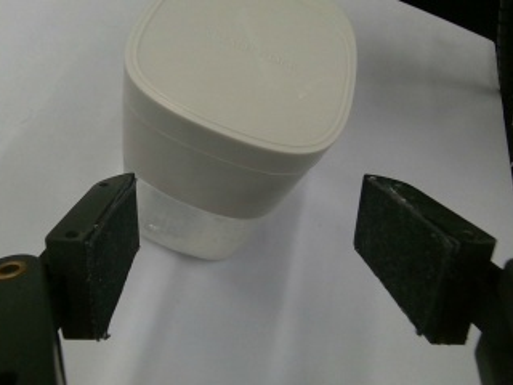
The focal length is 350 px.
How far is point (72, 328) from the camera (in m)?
0.073
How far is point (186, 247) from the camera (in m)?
0.188
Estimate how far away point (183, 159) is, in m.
0.111
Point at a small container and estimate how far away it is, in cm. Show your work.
Position in the image: (199, 149)
Edges: (124, 129), (340, 129)
Span in pixels = 340 - 124 = 216 px
True span: about 7.1 cm
Depth = focal length * true span / span in pixels = 350 * 7.1 / 216 = 11.5 cm
